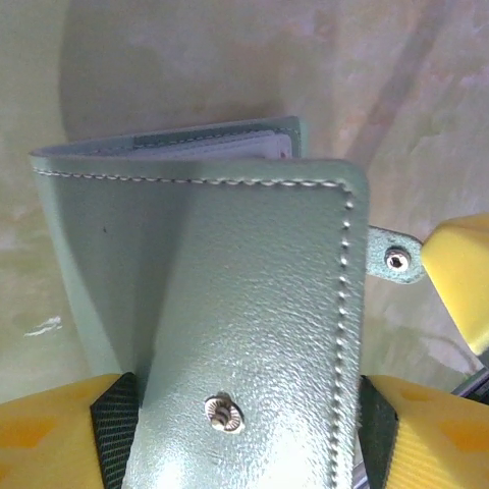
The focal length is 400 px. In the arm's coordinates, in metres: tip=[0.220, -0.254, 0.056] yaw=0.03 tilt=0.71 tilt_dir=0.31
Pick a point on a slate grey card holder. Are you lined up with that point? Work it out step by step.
Slate grey card holder: at (214, 274)
Going straight down, the gripper lands at: (245, 369)
Error right in the picture ≈ -0.012 m
Error up in the picture ≈ 0.030 m
Picture right, in the arm's axes = (cos(yaw), sin(yaw)) = (cos(0.03), sin(0.03)) = (1.000, 0.030)
Picture up, in the arm's axes = (-sin(yaw), cos(yaw)) = (-0.030, 1.000)
Move = error right * picture right + error up * picture up = -0.012 * (1.000, 0.030) + 0.030 * (-0.030, 1.000) = (-0.013, 0.030) m
New position = tip + move = (0.220, -0.254) + (-0.013, 0.030) = (0.207, -0.224) m
Distance to move = sqrt((-0.013)^2 + 0.030^2) = 0.033 m
Lined up (within 0.02 m)? 0.033 >= 0.02, so no
